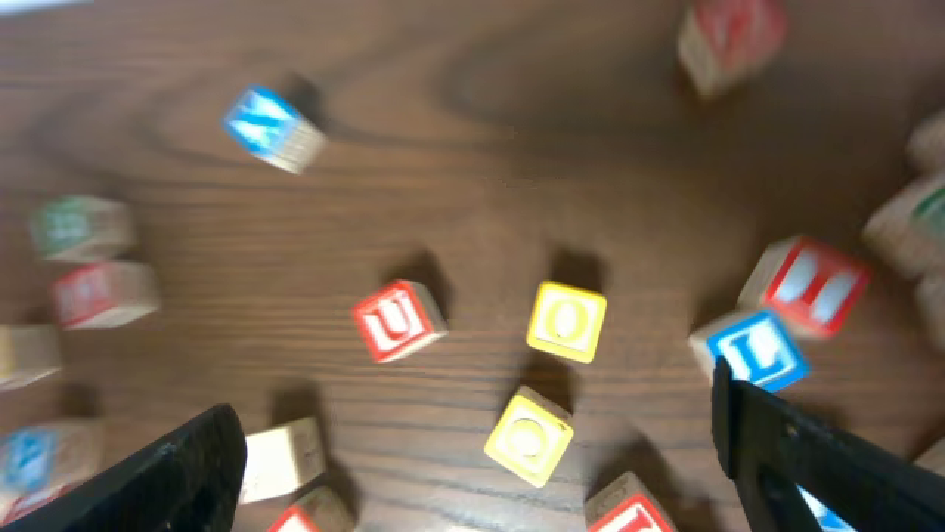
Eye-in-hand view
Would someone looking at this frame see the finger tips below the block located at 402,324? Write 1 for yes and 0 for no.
1
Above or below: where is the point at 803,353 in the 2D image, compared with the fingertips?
Above
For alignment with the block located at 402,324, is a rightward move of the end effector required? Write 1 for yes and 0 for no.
0
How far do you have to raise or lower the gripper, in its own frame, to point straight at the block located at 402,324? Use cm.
Down 5.0 cm
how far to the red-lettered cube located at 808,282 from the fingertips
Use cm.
About 17.7 cm
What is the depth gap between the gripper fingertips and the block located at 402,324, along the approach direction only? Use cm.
About 12.5 cm
